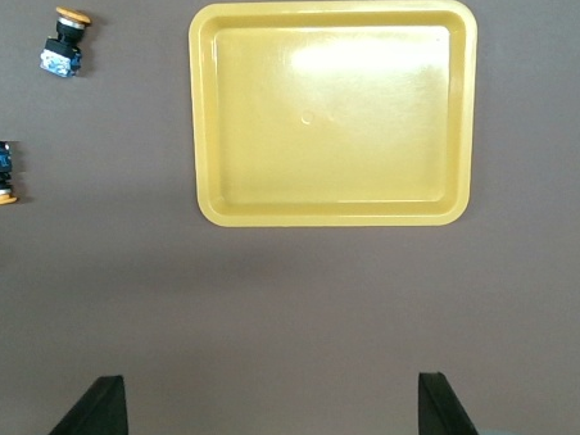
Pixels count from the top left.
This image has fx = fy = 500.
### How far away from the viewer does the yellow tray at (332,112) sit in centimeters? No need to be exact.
Roughly 61 centimetres.

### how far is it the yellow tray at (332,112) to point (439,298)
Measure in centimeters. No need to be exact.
Around 28 centimetres.

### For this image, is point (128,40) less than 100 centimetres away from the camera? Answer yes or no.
Yes

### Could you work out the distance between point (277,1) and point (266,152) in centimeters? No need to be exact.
Roughly 18 centimetres in a straight line.

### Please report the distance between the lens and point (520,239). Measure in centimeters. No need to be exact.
Somewhere near 63 centimetres.

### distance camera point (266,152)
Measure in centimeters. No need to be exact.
That's 63 centimetres.

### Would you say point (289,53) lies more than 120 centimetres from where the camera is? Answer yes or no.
No

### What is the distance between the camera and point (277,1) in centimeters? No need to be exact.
The camera is 57 centimetres from point (277,1).

